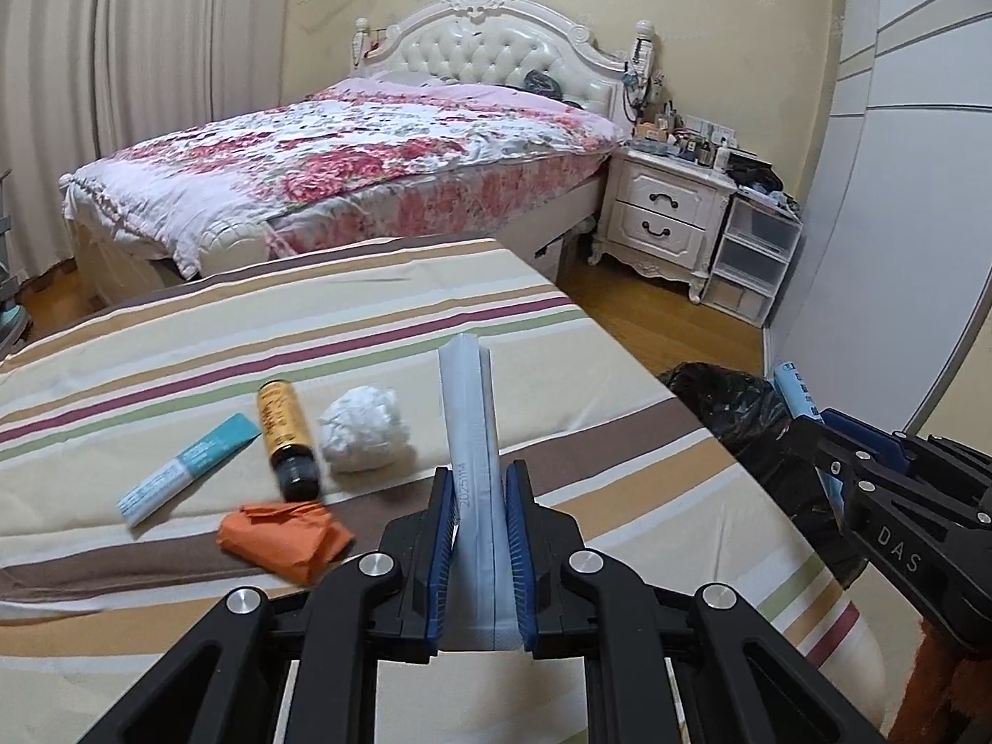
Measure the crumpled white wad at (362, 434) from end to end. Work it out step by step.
True size ≈ 3.8 cm
Edges: (348, 390), (373, 469)
Size in pixels = √((373 − 348)² + (469 − 390)²) = 83 px
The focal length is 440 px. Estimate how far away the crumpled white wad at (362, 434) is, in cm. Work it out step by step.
Distance from the camera = focal length × true size / size in pixels = 440 × 3.8 / 83 = 20.1 cm
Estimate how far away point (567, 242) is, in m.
1.640
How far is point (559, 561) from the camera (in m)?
0.081
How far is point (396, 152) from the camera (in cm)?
75.2
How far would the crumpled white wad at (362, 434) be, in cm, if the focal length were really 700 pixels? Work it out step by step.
Distance from the camera = focal length × true size / size in pixels = 700 × 3.8 / 83 = 32.0 cm
